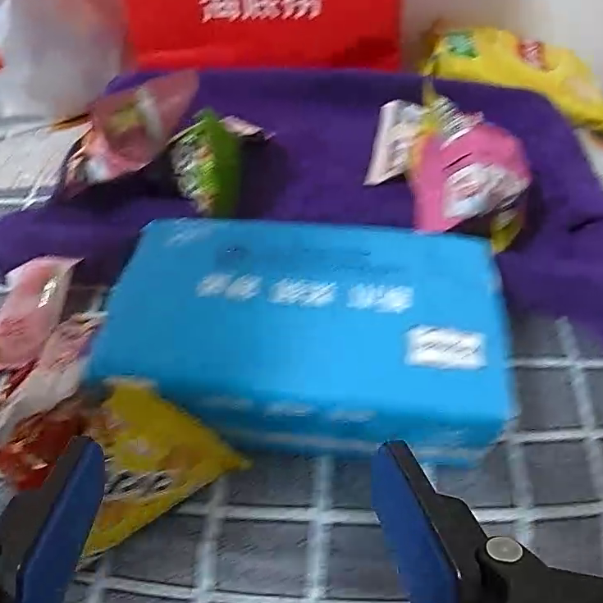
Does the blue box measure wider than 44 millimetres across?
Yes

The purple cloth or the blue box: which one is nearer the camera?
The blue box

